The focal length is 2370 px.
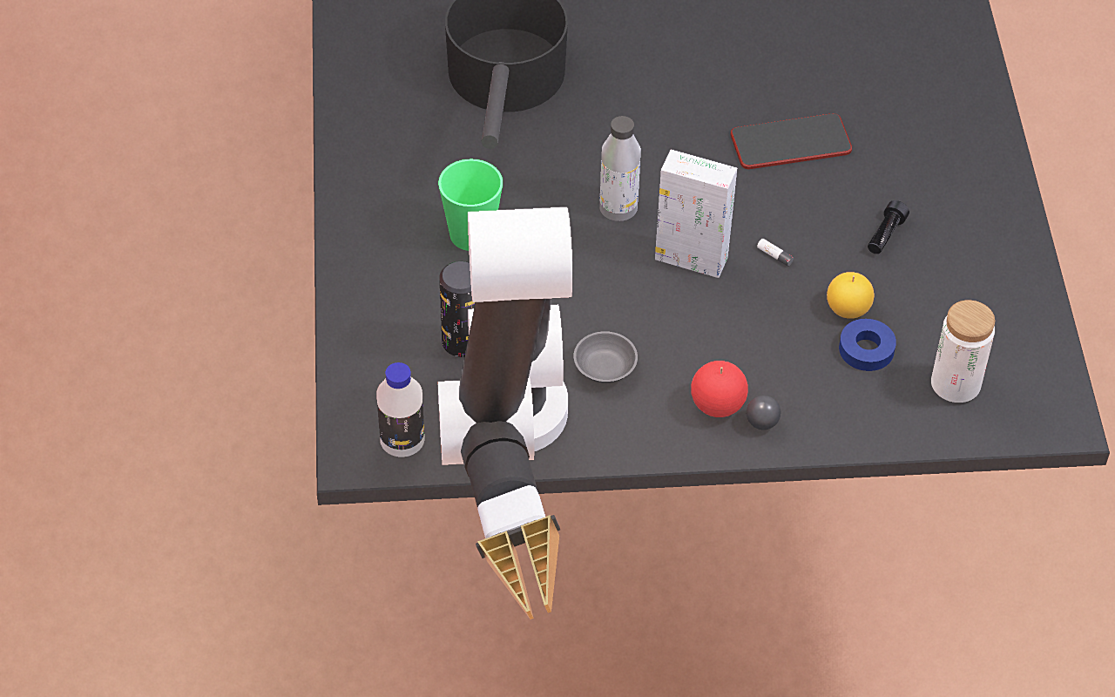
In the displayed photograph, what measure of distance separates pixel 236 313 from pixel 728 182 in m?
1.392

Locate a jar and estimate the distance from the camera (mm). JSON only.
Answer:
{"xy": [963, 351], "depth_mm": 2898}

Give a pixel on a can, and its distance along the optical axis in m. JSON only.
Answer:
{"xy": [456, 307], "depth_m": 2.937}

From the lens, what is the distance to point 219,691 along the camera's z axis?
365.3 cm

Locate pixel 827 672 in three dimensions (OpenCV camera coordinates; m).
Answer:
(0.422, 0.504, 3.689)

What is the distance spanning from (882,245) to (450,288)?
0.600 m

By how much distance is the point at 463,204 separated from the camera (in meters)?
3.046

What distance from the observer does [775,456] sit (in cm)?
292.9

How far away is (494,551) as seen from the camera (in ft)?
8.678

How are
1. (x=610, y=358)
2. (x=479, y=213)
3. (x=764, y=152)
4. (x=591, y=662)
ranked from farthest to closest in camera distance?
(x=591, y=662) > (x=764, y=152) > (x=610, y=358) > (x=479, y=213)

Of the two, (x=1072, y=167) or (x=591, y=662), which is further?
(x=1072, y=167)

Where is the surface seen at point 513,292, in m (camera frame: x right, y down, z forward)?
(-0.048, -0.061, 2.577)

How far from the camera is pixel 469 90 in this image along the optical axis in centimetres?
328.2

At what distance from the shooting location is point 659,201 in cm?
303.6

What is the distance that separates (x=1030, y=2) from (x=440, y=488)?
87.28 inches

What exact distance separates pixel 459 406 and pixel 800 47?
91.9cm

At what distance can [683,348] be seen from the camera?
3.033m

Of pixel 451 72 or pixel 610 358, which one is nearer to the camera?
pixel 610 358

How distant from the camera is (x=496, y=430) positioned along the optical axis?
274.1 centimetres
